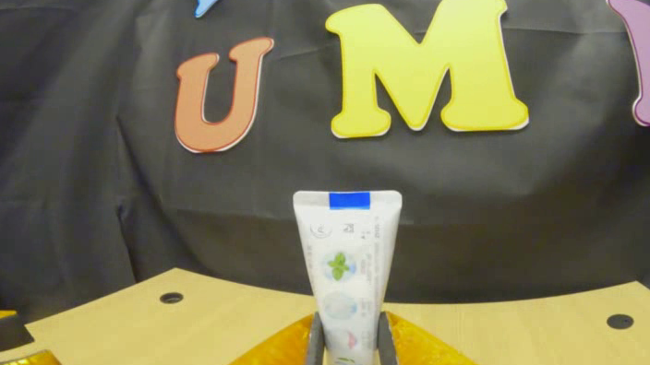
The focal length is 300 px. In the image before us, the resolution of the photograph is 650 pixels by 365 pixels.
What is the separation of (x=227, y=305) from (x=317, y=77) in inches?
21.77

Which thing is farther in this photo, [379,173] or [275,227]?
[275,227]

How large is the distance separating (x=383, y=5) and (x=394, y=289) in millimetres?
643

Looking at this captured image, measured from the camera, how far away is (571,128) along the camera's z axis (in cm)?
34.4

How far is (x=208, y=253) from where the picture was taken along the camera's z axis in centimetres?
68.6

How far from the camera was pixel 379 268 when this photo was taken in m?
0.111

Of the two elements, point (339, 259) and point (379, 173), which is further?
point (379, 173)

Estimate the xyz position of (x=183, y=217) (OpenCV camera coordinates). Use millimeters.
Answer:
(-370, 103, 702)

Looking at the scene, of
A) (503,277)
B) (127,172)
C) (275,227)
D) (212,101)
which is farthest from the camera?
(127,172)

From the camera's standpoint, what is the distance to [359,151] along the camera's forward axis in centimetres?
51.9

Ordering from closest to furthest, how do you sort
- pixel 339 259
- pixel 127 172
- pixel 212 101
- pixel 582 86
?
pixel 339 259 → pixel 582 86 → pixel 212 101 → pixel 127 172

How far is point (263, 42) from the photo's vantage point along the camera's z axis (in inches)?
24.05

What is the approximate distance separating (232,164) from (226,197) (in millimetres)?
84

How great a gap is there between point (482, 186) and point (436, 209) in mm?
89

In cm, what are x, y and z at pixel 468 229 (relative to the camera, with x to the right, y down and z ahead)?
(23.7, 9.1, 44.6)

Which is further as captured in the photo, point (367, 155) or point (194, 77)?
point (194, 77)

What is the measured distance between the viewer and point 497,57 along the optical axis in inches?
15.65

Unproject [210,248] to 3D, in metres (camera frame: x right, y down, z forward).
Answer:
(-0.284, 0.183, 0.677)

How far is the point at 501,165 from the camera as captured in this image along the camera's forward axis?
412 millimetres

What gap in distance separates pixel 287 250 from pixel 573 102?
0.617 m

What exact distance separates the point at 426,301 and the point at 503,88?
0.466 metres

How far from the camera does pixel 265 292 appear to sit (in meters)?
0.603

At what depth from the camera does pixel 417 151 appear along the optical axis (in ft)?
1.564
